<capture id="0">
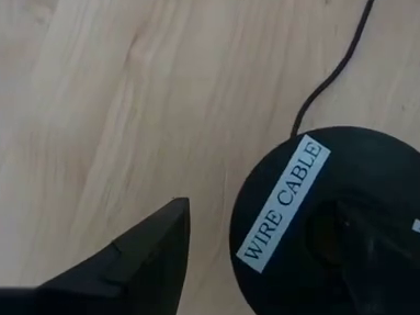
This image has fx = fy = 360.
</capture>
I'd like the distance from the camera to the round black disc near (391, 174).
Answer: 9.9 centimetres
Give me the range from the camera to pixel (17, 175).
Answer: 16.1 centimetres
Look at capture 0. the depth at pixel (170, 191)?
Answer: 14.5 centimetres
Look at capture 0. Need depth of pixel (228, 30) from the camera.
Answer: 14.9 centimetres
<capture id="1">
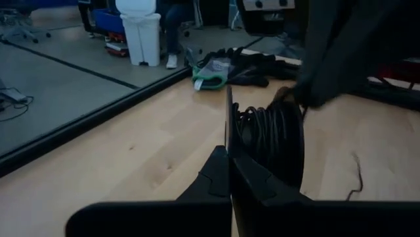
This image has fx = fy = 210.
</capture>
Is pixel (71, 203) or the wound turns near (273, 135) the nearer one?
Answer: the wound turns near (273, 135)
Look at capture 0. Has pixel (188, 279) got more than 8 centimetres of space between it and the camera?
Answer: yes
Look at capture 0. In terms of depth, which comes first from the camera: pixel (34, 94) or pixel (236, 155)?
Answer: pixel (236, 155)
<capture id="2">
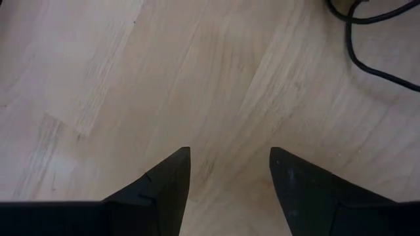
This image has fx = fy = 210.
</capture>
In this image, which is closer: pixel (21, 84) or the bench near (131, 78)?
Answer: the bench near (131, 78)
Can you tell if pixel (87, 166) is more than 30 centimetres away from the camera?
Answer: no
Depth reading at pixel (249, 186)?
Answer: 11.2 centimetres
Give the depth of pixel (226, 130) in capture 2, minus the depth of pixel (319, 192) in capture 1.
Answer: -14.5 centimetres
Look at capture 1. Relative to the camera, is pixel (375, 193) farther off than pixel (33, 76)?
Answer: no
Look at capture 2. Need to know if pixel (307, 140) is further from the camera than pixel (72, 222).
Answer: yes
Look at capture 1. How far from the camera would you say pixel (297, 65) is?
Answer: 58.6 centimetres
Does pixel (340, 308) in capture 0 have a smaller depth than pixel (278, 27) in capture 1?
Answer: yes
